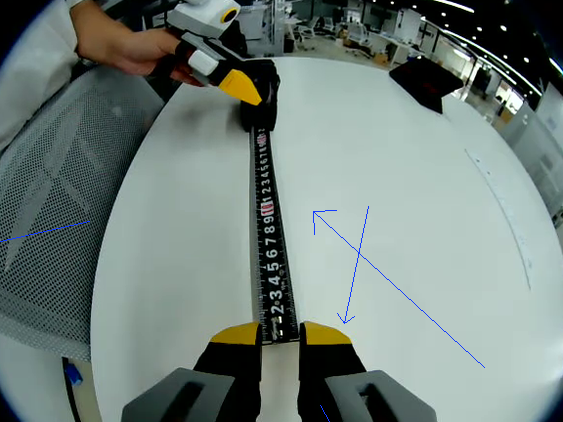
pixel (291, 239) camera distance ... 16.6 centimetres
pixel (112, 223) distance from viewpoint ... 16.6 centimetres
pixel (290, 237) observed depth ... 16.7 centimetres
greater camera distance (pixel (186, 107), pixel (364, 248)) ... pixel (186, 107)
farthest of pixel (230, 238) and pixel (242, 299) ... pixel (230, 238)
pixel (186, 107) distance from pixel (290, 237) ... 29.4 centimetres
